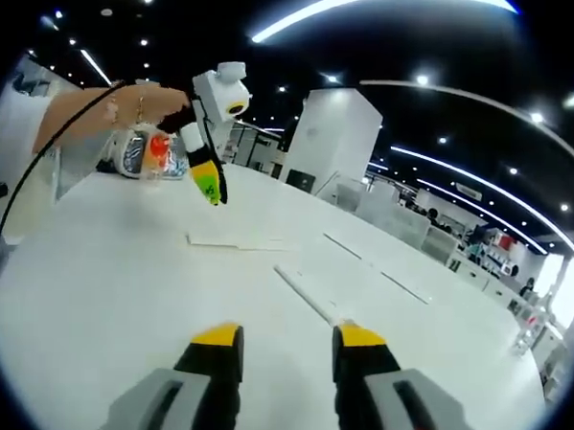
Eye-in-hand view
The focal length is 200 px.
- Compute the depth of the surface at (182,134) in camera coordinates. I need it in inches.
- about 7.4 inches
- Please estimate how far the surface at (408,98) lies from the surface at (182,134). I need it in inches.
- about 139.1 inches
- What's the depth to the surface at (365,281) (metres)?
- about 0.307 metres
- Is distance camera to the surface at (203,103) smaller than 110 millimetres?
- no
